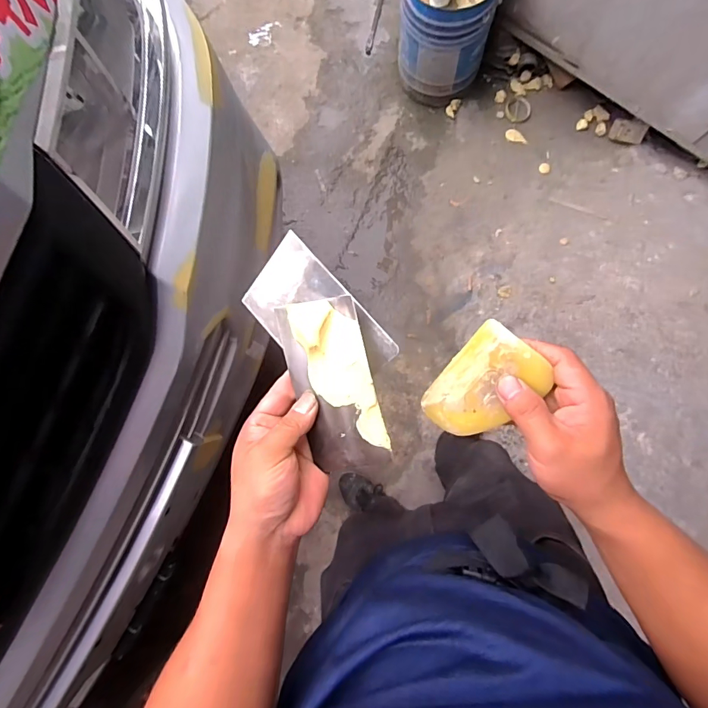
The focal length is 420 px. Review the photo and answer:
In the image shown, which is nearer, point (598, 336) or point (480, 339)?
point (480, 339)

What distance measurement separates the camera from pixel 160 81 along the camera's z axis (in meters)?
0.539

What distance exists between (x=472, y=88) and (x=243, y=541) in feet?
5.287

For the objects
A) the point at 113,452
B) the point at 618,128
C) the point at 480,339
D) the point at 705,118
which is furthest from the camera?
the point at 618,128

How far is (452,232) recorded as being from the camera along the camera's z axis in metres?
1.378

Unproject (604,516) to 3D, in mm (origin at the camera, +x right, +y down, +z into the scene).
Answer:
(169, 110, 282)

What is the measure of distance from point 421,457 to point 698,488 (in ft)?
2.431

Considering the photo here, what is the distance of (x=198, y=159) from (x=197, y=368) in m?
0.297

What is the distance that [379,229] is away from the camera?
4.548 feet

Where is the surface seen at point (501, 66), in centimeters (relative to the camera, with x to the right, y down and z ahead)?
(49.5, -96.4, 140.2)

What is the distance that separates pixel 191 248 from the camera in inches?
22.21

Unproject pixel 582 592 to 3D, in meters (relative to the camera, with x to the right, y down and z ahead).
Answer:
(0.173, 0.180, 0.316)

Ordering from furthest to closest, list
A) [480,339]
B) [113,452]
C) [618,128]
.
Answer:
[618,128]
[113,452]
[480,339]

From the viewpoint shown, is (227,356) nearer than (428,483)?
Yes

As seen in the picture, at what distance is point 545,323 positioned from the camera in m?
1.279

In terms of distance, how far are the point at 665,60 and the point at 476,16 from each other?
49.9 cm

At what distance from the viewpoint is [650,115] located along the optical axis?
1224 mm

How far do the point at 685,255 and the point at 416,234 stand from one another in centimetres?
78.9

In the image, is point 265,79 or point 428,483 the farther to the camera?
point 265,79

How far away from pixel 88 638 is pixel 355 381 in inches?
26.19

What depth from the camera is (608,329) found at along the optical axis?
124.3 centimetres

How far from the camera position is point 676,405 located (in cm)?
116.3

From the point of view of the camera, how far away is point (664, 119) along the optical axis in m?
1.204
